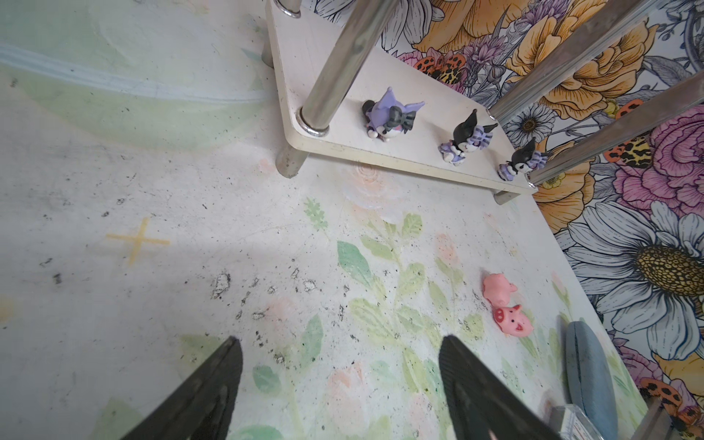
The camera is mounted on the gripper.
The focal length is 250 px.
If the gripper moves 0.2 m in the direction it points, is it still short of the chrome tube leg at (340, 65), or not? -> No
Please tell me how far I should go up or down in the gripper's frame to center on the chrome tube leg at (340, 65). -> Up 0.096 m
